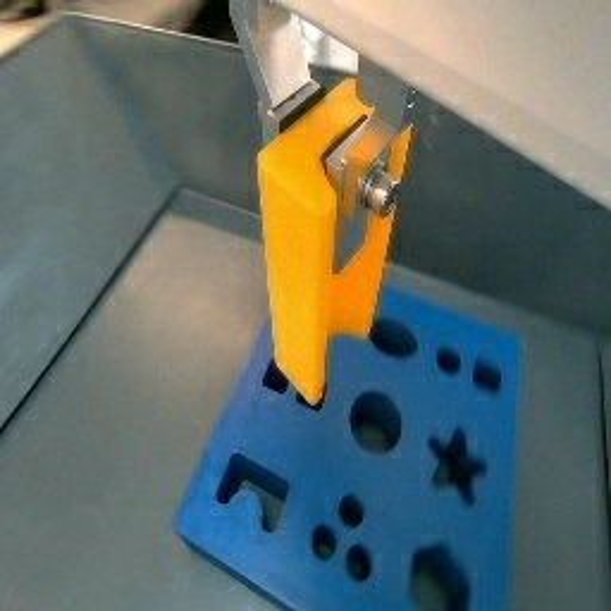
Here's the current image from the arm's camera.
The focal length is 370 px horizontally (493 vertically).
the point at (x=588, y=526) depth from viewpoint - 12.1 inches
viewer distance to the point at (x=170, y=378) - 15.2 inches
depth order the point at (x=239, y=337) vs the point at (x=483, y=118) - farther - the point at (x=239, y=337)
